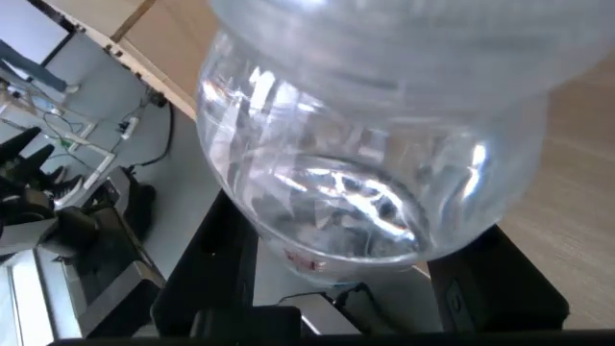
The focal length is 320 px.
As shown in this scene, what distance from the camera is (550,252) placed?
1.276 feet

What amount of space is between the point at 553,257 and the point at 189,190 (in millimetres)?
1551

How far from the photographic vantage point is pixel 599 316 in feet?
1.129

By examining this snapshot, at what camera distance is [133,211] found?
1.671m

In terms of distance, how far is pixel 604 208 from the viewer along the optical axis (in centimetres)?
38.2

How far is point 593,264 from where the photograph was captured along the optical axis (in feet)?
1.201

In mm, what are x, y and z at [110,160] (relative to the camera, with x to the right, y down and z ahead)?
(-1332, -79, 2113)

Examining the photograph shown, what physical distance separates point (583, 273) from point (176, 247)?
1.520m

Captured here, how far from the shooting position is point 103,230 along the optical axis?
2.230ft

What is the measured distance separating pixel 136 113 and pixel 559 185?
2.363m

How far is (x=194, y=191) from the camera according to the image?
161.8 cm

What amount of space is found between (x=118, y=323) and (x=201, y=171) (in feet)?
3.753

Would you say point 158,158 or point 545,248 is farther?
point 158,158

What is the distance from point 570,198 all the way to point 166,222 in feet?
5.376

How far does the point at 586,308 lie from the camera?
35.1 centimetres

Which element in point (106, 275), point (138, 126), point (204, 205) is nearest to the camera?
point (106, 275)

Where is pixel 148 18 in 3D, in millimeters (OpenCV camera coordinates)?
(-370, -358, 728)

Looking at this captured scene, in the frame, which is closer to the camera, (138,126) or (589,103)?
(589,103)

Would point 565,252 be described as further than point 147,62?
No

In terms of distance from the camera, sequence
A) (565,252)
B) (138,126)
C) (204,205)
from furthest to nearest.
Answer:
(138,126) > (204,205) > (565,252)

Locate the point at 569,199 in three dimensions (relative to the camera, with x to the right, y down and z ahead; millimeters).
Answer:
(340, 36, 403)

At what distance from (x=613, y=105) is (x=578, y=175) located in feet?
0.375

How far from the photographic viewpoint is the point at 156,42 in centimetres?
76.2
